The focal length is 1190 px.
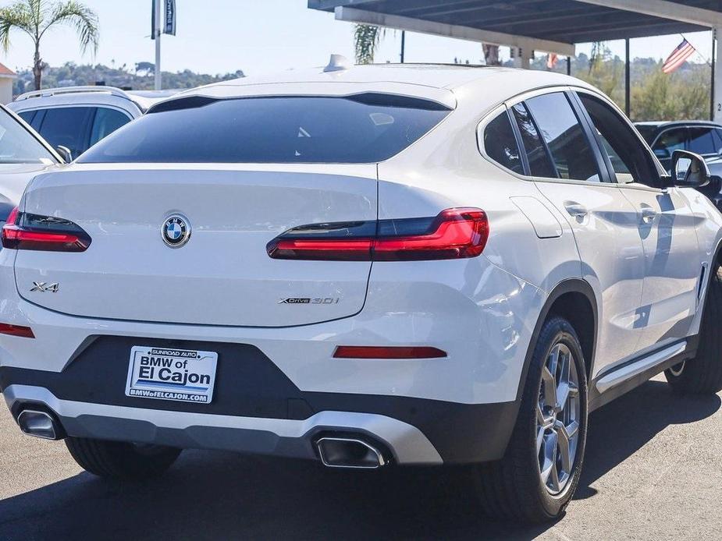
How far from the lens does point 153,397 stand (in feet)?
12.7

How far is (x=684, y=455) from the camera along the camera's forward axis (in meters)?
5.53

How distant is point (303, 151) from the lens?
4086 mm

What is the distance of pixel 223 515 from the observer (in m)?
4.55

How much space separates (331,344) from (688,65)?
52.6 metres

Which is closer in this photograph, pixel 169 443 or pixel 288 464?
pixel 169 443

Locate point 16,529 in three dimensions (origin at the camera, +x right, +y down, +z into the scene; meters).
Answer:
(-1.26, 0.95, 4.36)

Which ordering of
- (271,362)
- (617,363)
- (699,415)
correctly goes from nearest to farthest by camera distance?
(271,362) < (617,363) < (699,415)

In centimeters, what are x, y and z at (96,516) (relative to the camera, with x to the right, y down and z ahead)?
(-102, 94, 455)

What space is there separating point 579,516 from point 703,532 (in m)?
0.46

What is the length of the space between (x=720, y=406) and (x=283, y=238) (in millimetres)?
3758

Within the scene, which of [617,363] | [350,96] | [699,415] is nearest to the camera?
[350,96]

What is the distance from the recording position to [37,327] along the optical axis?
4.03 m

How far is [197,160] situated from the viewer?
13.5 ft

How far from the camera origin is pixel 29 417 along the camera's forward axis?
4148mm

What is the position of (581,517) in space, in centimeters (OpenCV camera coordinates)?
(85, 95, 456)

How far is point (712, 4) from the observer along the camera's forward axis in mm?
27266

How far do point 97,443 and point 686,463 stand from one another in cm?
262

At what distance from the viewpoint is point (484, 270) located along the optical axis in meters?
3.80

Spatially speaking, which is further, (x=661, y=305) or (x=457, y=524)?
(x=661, y=305)

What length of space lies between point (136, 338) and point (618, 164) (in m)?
2.99

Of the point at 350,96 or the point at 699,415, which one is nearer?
the point at 350,96

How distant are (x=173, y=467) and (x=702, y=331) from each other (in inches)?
121
